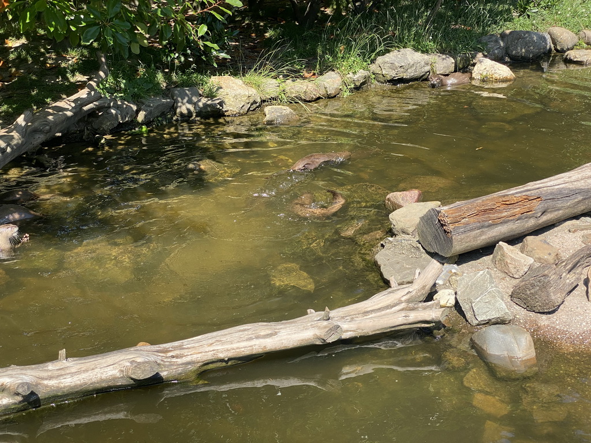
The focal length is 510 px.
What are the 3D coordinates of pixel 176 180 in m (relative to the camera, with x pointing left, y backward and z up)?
(1.59, -6.79, 0.54)

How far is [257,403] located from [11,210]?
13.0ft

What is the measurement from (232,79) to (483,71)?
18.1 feet

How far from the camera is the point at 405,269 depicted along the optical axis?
4.66 metres

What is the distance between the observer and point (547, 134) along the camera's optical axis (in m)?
7.86

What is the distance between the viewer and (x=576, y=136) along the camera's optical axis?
7703 mm

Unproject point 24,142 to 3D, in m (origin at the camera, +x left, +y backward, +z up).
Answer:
(3.46, -6.50, 1.01)

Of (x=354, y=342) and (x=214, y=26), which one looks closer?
(x=354, y=342)

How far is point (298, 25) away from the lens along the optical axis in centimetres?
1204

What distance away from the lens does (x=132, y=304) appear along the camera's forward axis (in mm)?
4488

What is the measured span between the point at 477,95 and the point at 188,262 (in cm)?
737

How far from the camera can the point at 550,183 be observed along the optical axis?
4805 mm

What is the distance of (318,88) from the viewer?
10000mm

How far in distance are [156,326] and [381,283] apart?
2.04 metres

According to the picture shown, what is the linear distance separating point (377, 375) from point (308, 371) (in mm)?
502

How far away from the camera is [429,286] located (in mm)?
4297

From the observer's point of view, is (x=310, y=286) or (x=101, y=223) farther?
(x=101, y=223)

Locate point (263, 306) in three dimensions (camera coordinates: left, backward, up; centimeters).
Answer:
(28, -445, -74)

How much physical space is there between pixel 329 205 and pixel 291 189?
61 cm

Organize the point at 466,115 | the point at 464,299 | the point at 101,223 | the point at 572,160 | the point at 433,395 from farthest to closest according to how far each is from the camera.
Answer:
the point at 466,115 → the point at 572,160 → the point at 101,223 → the point at 464,299 → the point at 433,395

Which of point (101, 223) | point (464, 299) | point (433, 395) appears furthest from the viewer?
point (101, 223)

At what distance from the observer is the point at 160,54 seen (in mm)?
9445
